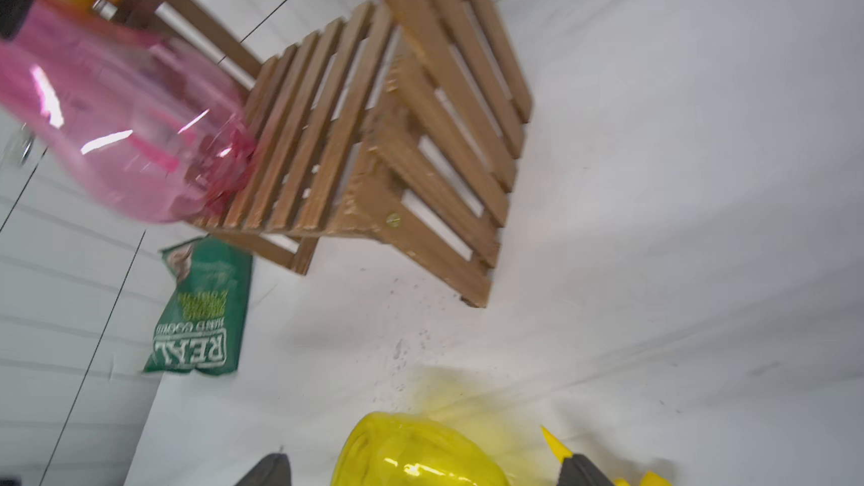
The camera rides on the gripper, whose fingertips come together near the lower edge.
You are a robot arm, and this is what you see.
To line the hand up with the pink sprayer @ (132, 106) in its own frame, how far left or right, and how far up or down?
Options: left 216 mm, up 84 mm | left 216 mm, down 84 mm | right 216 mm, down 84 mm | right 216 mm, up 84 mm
left 216 mm, up 84 mm
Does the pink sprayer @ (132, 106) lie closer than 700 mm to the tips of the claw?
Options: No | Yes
Yes
